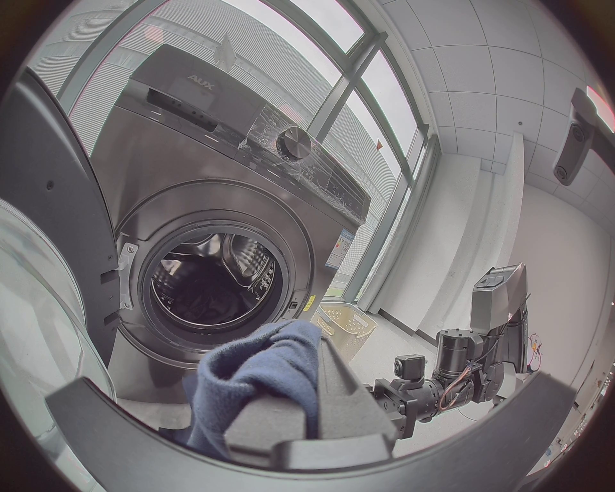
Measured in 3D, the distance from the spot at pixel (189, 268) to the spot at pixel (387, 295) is 245.0 centimetres.
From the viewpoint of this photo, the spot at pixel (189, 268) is 49.0 centimetres away.
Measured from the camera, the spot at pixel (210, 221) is 24.8 centimetres away.
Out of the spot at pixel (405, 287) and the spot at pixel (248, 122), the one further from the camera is the spot at pixel (405, 287).
